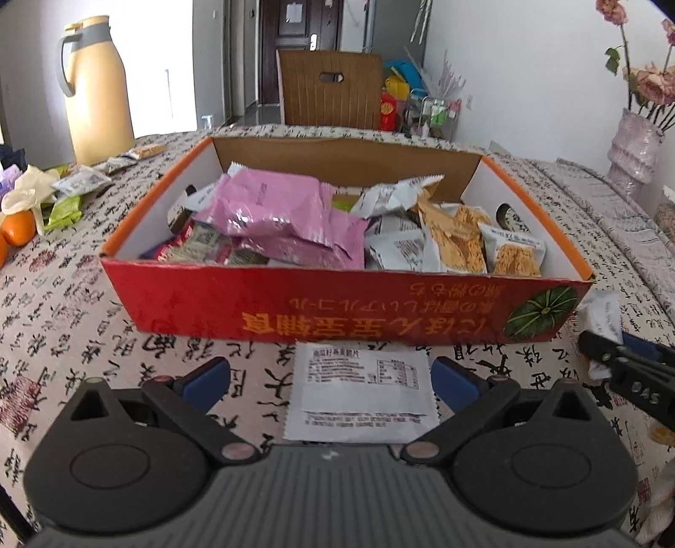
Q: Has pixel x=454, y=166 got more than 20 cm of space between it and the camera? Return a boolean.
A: true
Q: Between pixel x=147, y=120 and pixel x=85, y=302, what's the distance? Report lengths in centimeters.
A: 285.5 cm
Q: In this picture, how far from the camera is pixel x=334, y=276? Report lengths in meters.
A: 0.153 m
